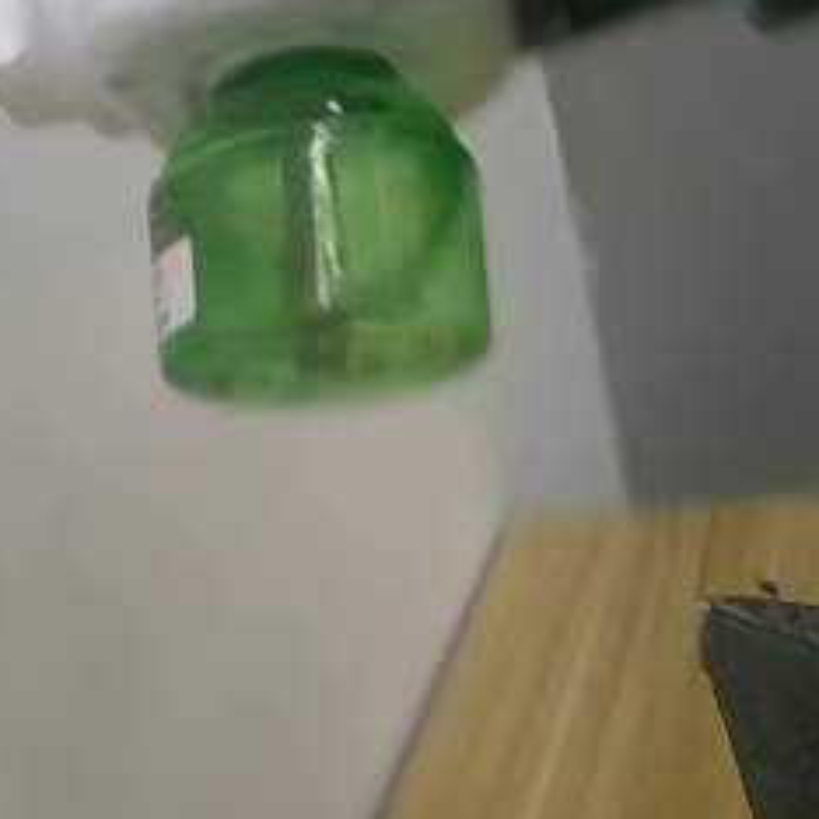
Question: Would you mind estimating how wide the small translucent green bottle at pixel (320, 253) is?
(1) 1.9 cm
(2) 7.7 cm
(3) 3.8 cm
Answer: 3

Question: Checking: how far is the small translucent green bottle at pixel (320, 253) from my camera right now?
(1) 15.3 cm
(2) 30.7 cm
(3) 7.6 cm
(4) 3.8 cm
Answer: 1

